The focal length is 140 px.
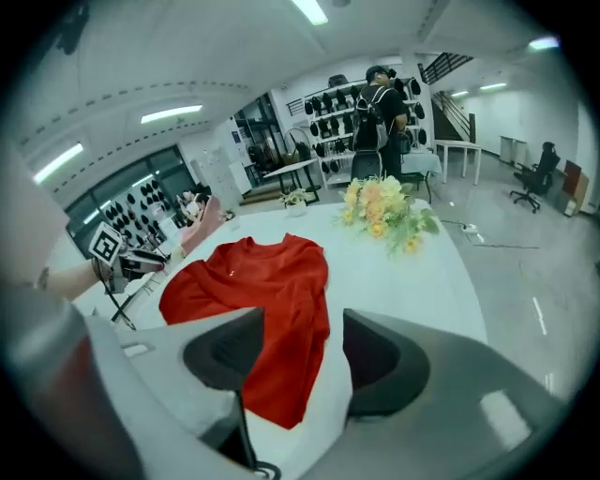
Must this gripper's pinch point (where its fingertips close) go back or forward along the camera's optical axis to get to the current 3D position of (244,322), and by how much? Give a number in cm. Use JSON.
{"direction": "back", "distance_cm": 3.0}

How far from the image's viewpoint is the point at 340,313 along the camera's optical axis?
0.18 meters

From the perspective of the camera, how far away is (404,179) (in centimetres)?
156.0

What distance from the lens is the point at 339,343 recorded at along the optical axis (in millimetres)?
146

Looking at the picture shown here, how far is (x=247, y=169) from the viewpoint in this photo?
4.63 m

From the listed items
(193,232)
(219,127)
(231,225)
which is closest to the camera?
(231,225)

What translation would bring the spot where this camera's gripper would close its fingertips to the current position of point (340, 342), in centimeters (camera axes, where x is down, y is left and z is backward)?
(7.2, -5.8, -4.1)

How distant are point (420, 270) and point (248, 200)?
4352mm

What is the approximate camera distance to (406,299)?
15.5cm

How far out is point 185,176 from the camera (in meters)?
3.27

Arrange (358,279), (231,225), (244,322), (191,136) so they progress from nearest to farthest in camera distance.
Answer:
1. (244,322)
2. (358,279)
3. (231,225)
4. (191,136)

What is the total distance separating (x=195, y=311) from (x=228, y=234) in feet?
1.13

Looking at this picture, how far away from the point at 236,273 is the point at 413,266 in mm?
339

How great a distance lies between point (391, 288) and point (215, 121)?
5.42m

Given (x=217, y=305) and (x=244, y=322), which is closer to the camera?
(x=244, y=322)

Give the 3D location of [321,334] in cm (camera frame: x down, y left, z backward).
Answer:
(11.9, -2.8, -15.8)

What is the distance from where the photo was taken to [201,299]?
24.3cm

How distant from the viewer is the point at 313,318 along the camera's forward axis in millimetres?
174

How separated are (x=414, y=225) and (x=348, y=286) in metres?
0.17

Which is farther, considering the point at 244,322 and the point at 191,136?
the point at 191,136

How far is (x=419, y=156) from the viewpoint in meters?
1.34

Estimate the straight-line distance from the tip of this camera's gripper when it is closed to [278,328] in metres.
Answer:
0.09

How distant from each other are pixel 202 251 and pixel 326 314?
0.51 meters

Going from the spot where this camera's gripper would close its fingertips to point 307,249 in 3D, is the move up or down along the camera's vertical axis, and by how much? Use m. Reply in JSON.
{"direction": "up", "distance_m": 0.035}

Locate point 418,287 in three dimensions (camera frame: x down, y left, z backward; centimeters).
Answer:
(6.6, -16.7, -15.9)

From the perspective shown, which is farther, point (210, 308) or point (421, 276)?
point (210, 308)

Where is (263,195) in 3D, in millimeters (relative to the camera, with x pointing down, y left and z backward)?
(-1225, 966, -3736)
